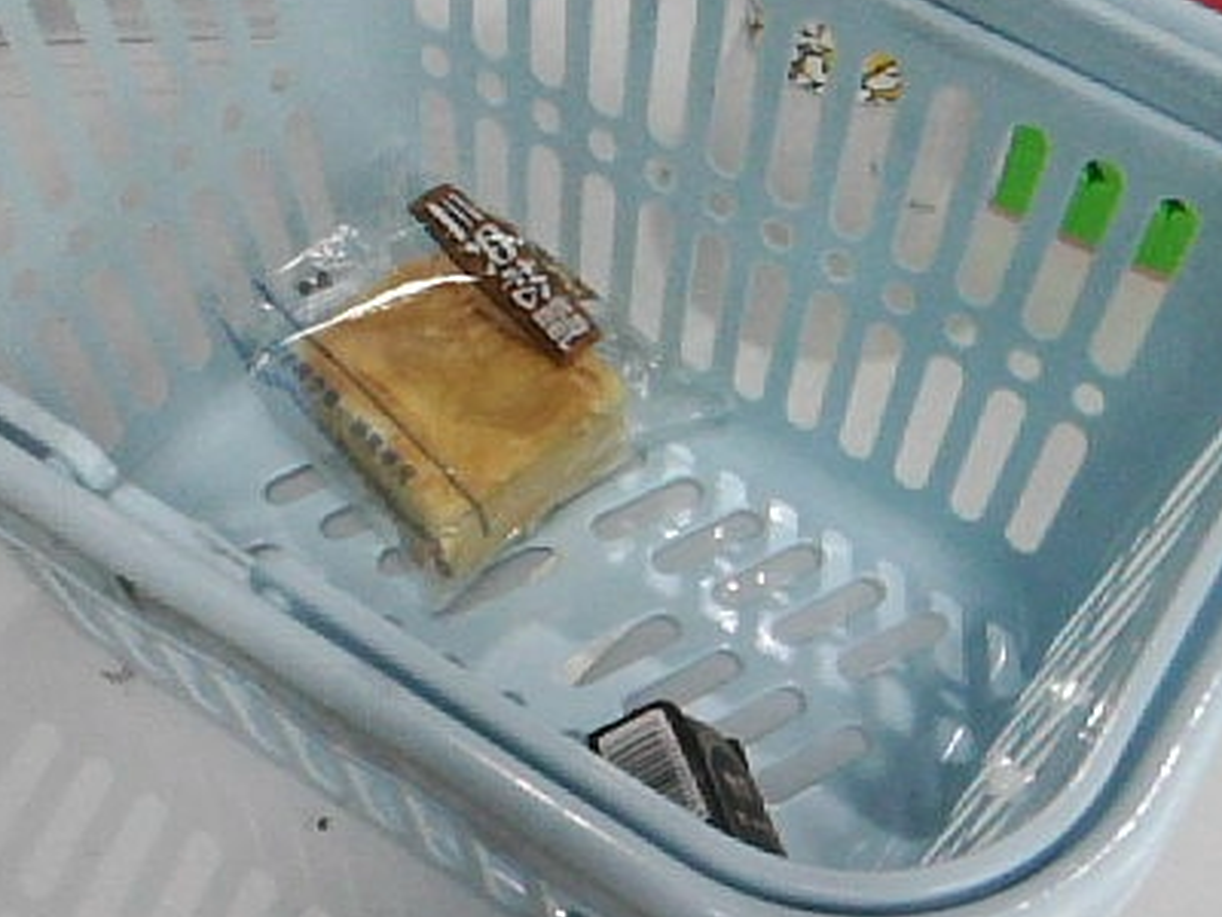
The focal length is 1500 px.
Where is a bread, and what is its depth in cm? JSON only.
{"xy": [475, 432], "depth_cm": 42.0}
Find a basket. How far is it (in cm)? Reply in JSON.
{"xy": [1052, 279], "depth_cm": 36.9}
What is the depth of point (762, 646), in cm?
44.4
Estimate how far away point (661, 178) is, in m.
0.42
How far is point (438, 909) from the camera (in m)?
0.41
